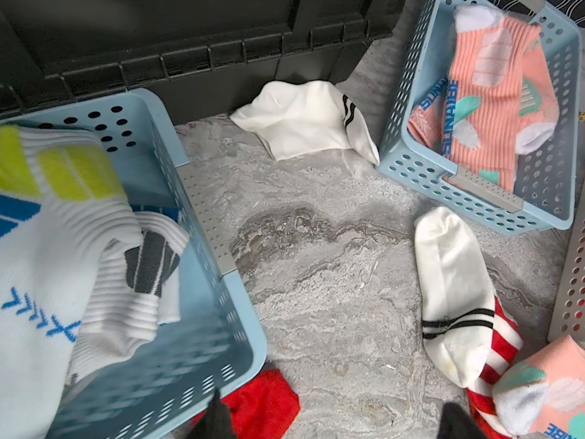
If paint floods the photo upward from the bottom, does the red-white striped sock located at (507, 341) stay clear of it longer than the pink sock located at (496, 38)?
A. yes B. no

B.

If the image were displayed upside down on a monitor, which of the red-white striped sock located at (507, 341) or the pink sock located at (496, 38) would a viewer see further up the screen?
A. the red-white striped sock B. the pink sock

A.

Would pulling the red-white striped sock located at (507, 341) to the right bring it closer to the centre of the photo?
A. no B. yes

A.

